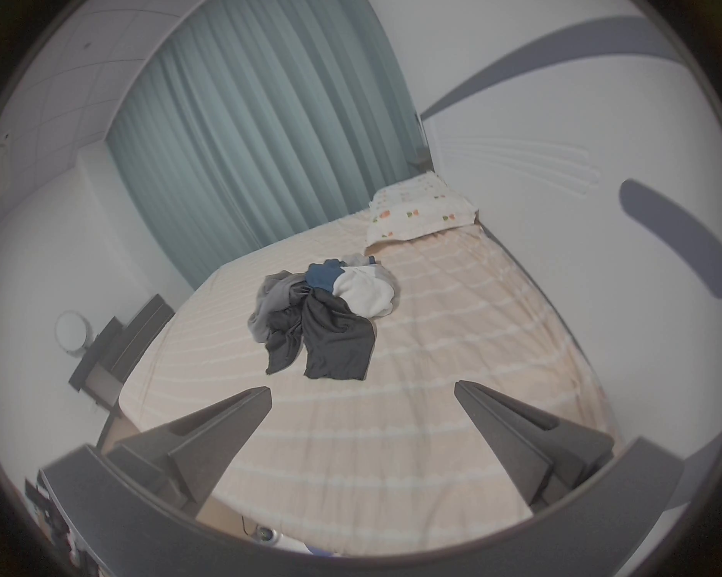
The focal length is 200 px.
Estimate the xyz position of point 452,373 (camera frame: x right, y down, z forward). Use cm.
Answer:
(15.9, 14.7, 31.4)

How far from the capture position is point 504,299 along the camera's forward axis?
38.2cm

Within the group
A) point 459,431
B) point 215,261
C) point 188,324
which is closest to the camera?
point 459,431

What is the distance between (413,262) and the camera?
60.2cm

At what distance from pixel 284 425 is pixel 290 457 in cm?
7.0

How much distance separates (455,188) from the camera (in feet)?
2.433

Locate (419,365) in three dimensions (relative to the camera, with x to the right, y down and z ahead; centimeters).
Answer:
(11.0, 14.3, 34.9)

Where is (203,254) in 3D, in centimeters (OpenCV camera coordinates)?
(-194.1, -42.2, 202.9)

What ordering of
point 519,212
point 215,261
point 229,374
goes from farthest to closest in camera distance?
1. point 215,261
2. point 229,374
3. point 519,212

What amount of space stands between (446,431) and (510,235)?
44.6cm

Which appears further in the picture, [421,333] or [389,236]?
[389,236]

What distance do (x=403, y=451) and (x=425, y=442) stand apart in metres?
0.035

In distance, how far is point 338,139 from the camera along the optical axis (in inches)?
49.37

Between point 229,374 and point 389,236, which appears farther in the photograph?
point 389,236

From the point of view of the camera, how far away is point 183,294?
228.5 cm

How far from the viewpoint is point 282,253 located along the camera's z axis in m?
1.175

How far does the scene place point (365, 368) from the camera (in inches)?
15.01

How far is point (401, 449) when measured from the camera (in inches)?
9.65

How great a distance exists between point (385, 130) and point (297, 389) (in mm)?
1635

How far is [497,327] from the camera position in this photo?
0.343m

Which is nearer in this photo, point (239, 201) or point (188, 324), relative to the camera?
point (188, 324)

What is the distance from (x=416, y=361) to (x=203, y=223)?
246.1 cm

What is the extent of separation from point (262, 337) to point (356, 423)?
37.7cm
